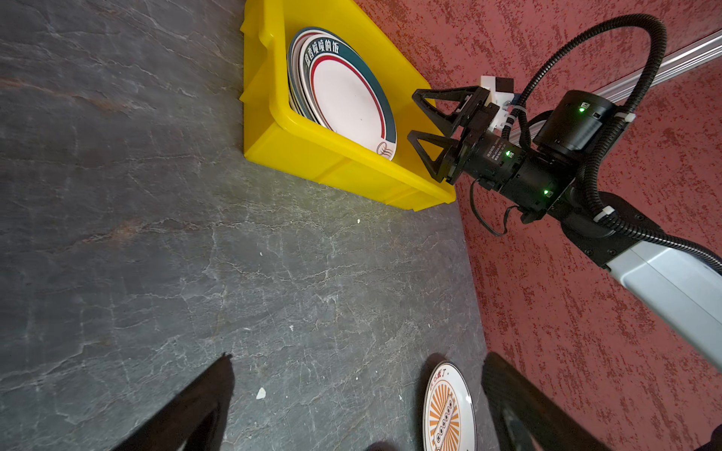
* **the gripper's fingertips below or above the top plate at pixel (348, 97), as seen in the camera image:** below
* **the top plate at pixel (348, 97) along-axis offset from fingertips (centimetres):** 36.1
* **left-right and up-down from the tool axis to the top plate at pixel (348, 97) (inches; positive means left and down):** [0.6, -2.9]
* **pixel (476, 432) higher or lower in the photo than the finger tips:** lower
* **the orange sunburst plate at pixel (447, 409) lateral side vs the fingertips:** right
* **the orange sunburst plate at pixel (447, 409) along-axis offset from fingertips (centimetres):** 18.8
